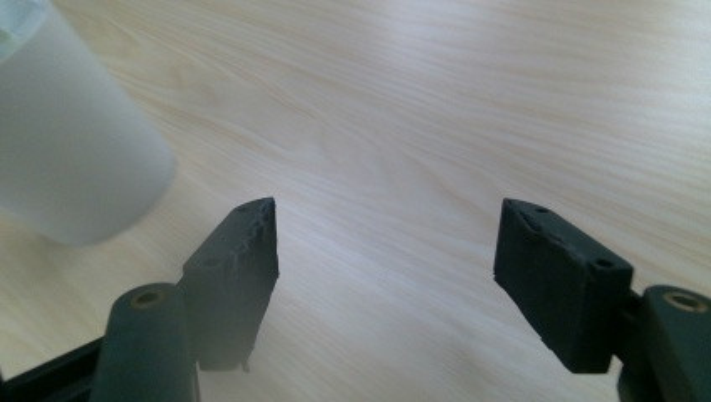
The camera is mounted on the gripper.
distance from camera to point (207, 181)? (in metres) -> That's 0.207 metres.
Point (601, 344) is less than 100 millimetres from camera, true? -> yep
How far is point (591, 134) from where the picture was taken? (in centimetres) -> Somewhere near 18.7 centimetres.
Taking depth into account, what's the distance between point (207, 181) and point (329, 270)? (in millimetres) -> The distance is about 93 millimetres.
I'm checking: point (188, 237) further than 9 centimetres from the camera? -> yep
